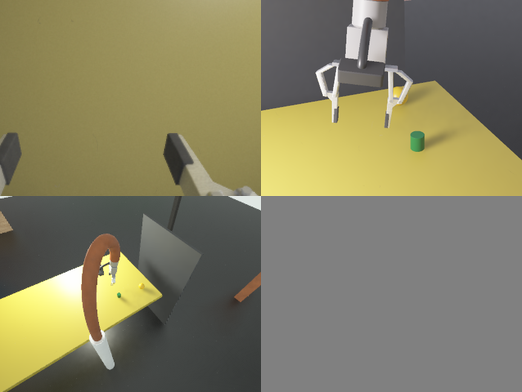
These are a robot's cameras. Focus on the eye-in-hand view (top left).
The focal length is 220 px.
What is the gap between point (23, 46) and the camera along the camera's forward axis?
0.513 ft

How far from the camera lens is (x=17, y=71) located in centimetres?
15.9

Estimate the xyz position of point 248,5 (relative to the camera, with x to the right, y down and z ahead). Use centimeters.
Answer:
(13.1, -10.1, 20.6)

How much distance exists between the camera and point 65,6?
0.521 feet

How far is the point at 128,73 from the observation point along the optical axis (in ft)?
0.611

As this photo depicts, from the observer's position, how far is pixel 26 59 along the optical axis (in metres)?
0.159

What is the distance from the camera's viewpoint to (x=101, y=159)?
198mm

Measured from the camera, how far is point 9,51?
6.06 inches

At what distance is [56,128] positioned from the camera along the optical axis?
0.179 meters

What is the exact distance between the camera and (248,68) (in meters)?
0.223
